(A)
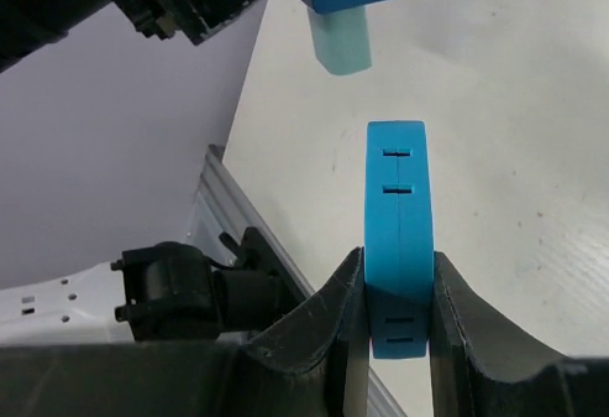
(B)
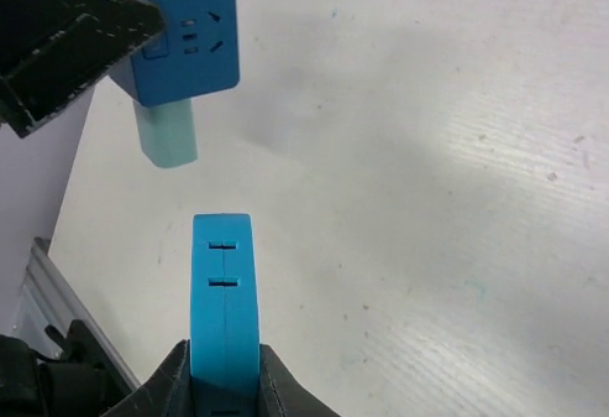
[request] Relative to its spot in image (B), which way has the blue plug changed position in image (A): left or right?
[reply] Right
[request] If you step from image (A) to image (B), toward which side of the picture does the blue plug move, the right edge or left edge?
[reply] Left edge
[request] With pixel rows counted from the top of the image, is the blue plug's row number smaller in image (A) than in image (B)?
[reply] Yes
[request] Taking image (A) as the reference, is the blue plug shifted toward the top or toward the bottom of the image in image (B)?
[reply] Toward the bottom
